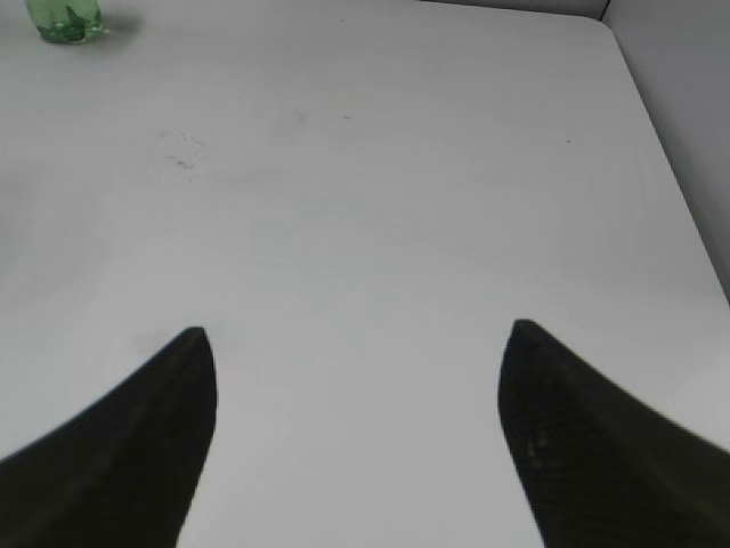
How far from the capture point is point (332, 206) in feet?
1.372

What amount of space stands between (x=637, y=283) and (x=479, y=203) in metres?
0.123

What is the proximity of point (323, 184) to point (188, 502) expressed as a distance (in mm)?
343

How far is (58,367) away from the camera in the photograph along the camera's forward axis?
0.322 m

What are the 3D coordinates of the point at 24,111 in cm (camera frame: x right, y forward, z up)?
(-28.1, 46.2, 11.6)

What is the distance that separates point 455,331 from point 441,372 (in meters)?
0.031

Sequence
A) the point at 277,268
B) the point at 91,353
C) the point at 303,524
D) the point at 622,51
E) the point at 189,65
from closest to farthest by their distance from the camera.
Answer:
the point at 303,524 → the point at 91,353 → the point at 277,268 → the point at 189,65 → the point at 622,51

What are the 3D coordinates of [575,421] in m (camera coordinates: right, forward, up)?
(0.033, 0.088, -0.026)

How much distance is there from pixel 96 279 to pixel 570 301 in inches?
12.25

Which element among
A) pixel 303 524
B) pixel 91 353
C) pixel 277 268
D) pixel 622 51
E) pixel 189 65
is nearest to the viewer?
pixel 303 524

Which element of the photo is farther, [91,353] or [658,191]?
[658,191]

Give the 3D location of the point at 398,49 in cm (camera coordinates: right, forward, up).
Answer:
(3.1, 56.1, 20.3)

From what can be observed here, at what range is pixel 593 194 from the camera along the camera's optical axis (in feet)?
1.459

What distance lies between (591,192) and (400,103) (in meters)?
0.181

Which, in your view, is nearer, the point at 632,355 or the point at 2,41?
the point at 632,355

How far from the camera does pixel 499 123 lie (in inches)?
19.53

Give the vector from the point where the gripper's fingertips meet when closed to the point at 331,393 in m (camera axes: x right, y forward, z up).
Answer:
(-0.020, 0.202, -0.055)

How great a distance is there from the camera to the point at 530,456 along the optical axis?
107mm

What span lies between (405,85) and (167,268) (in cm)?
28.3

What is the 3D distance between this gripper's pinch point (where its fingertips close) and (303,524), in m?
0.195

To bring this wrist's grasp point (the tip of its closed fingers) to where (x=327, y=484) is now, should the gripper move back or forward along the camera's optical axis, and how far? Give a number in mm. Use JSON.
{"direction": "forward", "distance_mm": 171}

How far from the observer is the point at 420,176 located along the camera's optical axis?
446 mm

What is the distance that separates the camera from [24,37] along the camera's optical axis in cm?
52.7

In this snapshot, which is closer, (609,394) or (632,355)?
(609,394)

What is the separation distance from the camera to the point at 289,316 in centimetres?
35.4

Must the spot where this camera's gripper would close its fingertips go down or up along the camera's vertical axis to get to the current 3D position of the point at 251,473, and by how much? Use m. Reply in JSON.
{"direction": "down", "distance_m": 0.089}

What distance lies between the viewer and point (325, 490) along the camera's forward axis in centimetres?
29.0
